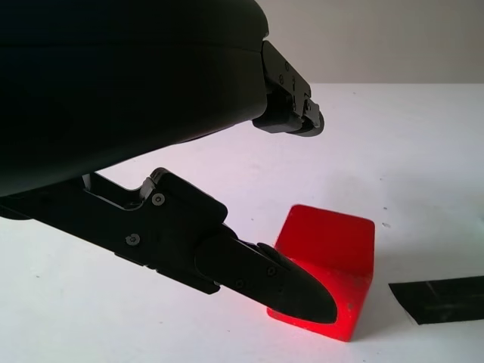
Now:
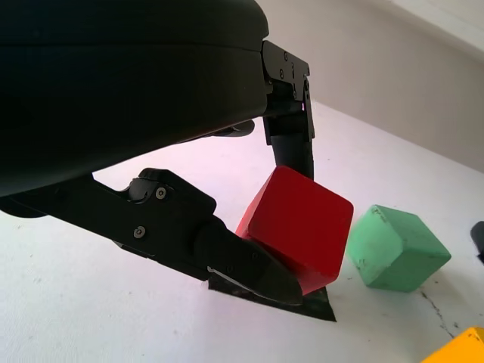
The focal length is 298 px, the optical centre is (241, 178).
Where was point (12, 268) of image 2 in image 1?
out of view
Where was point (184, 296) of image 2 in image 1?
[407, 344]
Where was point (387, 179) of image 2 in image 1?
[473, 125]
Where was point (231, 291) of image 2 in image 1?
[438, 319]
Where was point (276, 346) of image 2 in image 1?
out of view
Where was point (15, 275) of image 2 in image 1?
out of view
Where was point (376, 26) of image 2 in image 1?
out of view
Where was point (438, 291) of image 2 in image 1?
out of view
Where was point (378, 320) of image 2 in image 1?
out of view
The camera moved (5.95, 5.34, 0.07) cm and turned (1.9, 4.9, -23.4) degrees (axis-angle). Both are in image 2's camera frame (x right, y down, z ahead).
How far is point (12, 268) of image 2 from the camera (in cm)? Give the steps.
In image 1: out of view, so can't triangulate
Depth by eye ≈ 13.2 cm
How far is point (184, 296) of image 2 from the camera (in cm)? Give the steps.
In image 1: (407, 344)
Lens distortion: small
Corrected for the turn = (407, 344) rotated by (-1.9, -4.9, 23.4) degrees = (300, 398)
Parallax in x = 300 - 184 = 116 px
Pixels from centre = 300 - 241 = 59 px
Depth = (focal length * move right - pixels from centre * move ahead) / parallax = (298 * 5.95 - 59 * 0.07) / 116 = (1773.1 - 4.13) / 116 = 1768.97 / 116 = 15.2 cm
